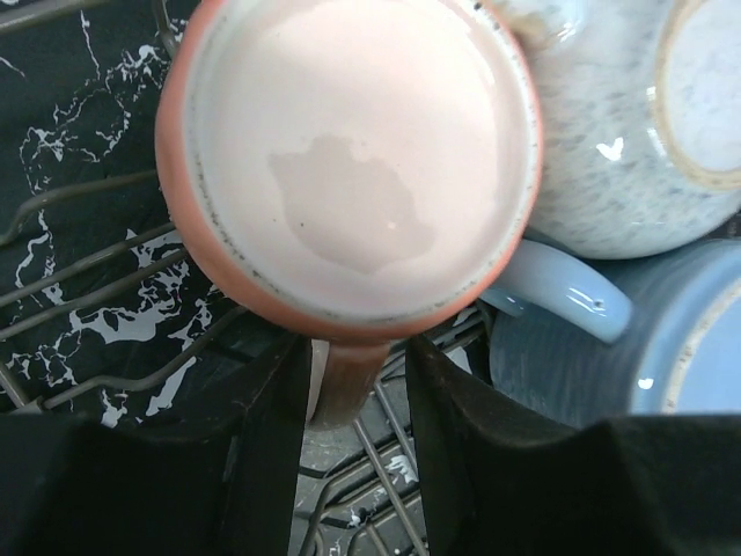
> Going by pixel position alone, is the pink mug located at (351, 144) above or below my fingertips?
above
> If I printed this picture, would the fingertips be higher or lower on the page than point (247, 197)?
lower
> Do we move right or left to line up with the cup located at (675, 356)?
right
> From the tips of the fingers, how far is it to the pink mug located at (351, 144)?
approximately 7.8 cm
